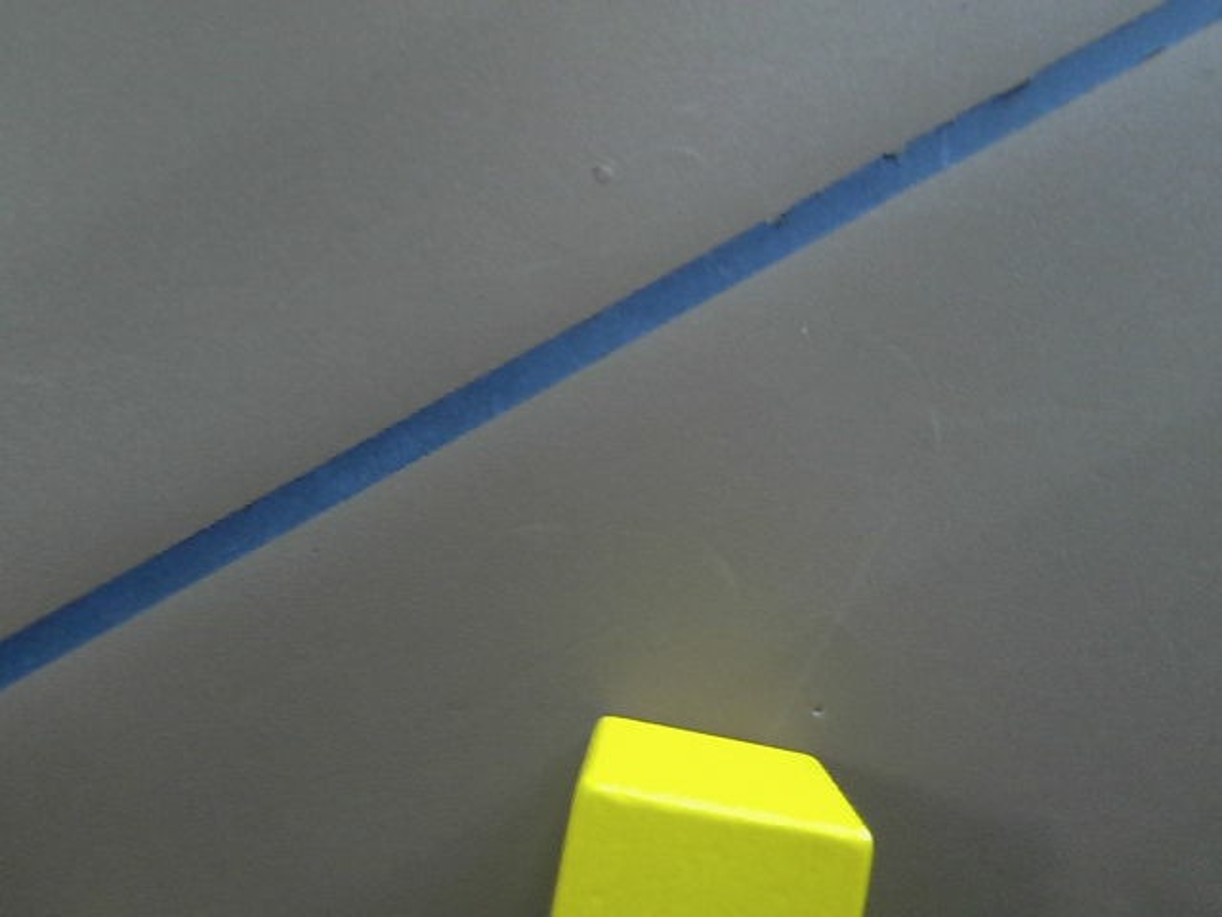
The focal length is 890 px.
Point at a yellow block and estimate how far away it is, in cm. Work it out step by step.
Pixel: (690, 822)
Edges: (571, 814), (870, 868)
Apparent size = √((870 − 571)² + (868 − 814)²) = 304 px
True size ≈ 5.0 cm
Depth = focal length × true size / apparent size = 890 × 5.0 / 304 = 14.6 cm
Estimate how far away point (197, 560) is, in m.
0.20
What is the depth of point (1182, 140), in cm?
20.1
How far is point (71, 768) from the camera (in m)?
0.20
